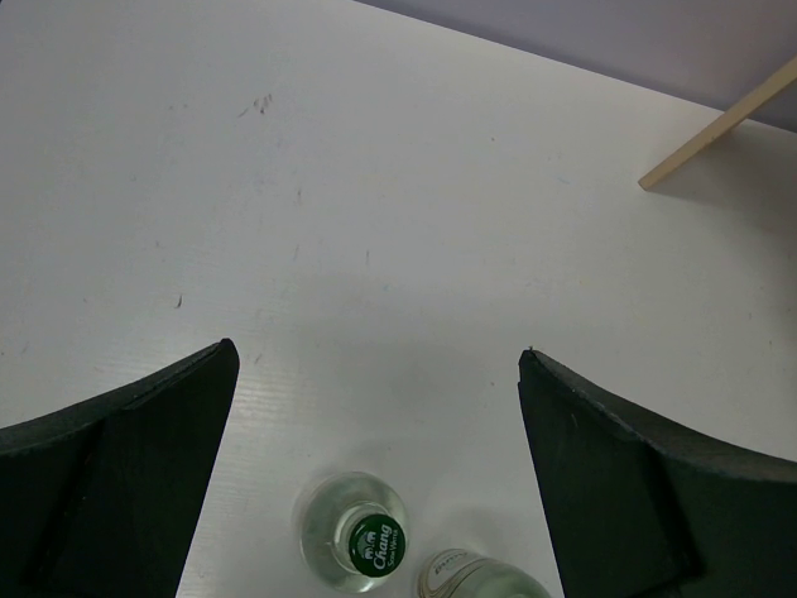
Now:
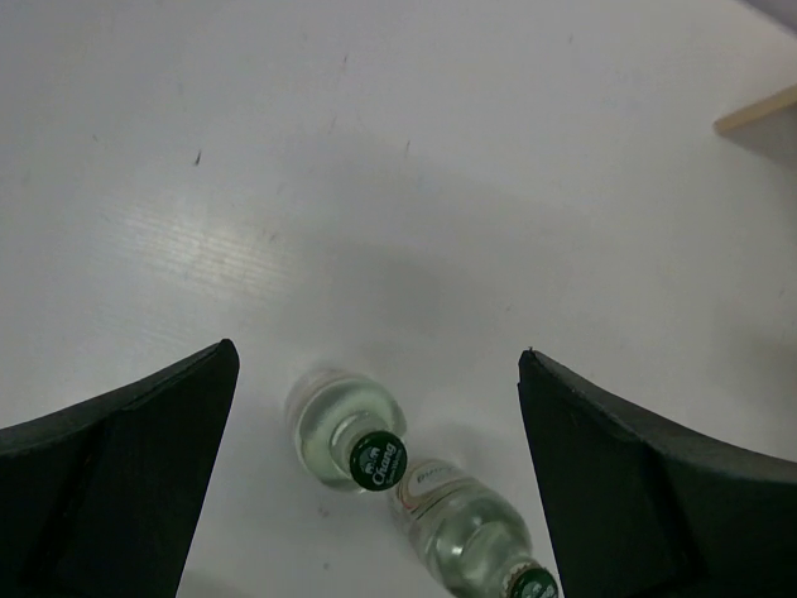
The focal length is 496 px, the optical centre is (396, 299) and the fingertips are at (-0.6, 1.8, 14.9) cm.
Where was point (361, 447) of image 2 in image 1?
[358, 533]
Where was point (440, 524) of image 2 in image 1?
out of view
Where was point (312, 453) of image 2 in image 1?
[316, 555]
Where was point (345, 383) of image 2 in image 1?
[341, 478]
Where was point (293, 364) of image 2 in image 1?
[295, 479]
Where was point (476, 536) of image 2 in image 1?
out of view
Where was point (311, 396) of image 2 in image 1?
[310, 498]
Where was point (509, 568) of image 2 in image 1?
out of view
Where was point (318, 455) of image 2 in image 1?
[322, 556]
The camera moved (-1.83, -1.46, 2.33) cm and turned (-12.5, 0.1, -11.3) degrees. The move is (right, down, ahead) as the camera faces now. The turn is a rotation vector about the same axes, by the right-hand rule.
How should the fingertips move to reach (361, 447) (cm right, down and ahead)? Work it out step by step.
Same point in image 1: (358, 533)
Lens distortion: small
Without the rotation = (358, 533) rotated by (12.5, -0.1, 11.3) degrees = (328, 401)
Shift in y = 401 - 447 = -46 px
Pixels from centre = 401 - 299 = 102 px
Depth = (focal length * move down - pixels from centre * move ahead) / shift = (496 * (-1.46) - 102 * 2.33) / (-46) = (-724.16 - 237.66) / (-46) = -961.82 / (-46) = 20.9 cm
Right of the camera = (x - centre x) * depth / focal length = (361 - 396) * 20.9 / 496 = -1.5 cm
Down from the camera = (y - centre y) * depth / focal length = (447 - 299) * 20.9 / 496 = 6.2 cm
Offset = (right, down, depth) - fingertips = (-1.5, 6.2, 20.9) - (-0.6, 1.8, 14.9) = (-0.9, 4.4, 6.0) cm
Between the fingers? no
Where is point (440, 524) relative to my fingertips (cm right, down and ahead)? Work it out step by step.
Same point in image 1: out of view, so can't triangulate
Depth ≈ 29.3 cm
Right of the camera = (x - centre x) * depth / focal length = (440 - 396) * 29.3 / 496 = 2.6 cm
Down from the camera = (y - centre y) * depth / focal length = (524 - 299) * 29.3 / 496 = 13.3 cm
Offset = (right, down, depth) - fingertips = (2.6, 13.3, 29.3) - (-0.6, 1.8, 14.9) = (3.2, 11.5, 14.4) cm
Between the fingers? no
